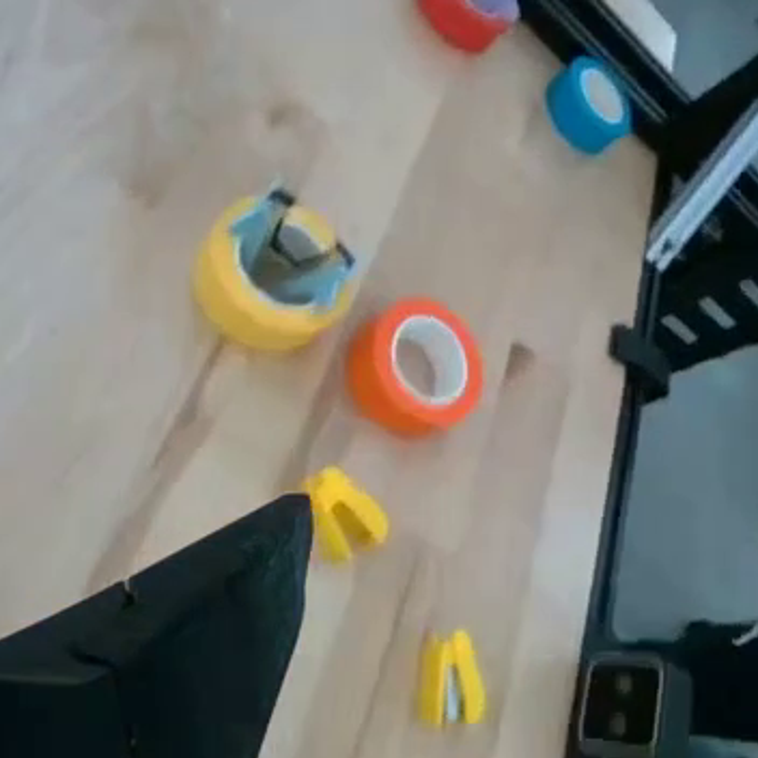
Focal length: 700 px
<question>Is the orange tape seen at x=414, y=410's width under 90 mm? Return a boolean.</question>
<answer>true</answer>
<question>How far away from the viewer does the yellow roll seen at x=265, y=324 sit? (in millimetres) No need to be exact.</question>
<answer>The yellow roll seen at x=265, y=324 sits about 279 mm away.</answer>
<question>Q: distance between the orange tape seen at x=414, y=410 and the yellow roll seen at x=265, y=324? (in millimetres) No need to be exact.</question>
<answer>74 mm</answer>
